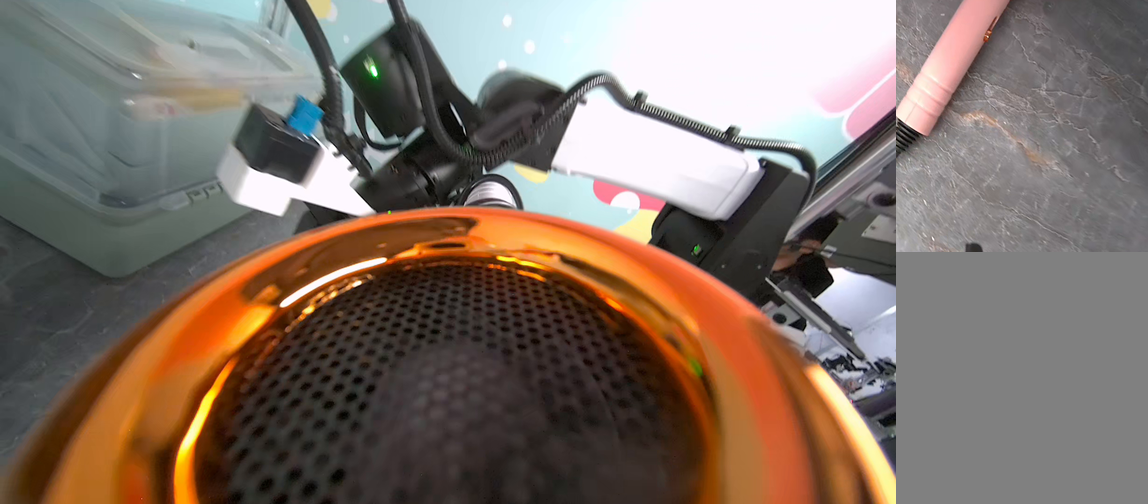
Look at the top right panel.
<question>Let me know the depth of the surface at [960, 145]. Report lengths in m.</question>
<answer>0.263</answer>
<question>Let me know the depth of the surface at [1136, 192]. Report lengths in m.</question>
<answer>0.270</answer>
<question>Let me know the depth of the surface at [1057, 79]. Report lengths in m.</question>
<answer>0.281</answer>
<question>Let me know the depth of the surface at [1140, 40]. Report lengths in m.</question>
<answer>0.293</answer>
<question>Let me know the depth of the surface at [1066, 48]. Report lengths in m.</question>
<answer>0.286</answer>
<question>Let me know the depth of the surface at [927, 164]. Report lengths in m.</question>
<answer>0.257</answer>
